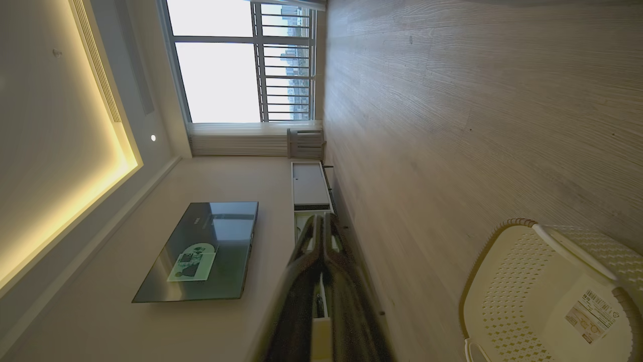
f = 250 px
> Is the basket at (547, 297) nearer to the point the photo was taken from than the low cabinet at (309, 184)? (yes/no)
yes
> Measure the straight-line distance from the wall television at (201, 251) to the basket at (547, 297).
2.17 meters
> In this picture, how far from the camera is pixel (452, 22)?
0.71 meters
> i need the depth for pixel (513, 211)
0.55 meters
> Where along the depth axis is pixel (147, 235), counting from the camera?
2.38 meters
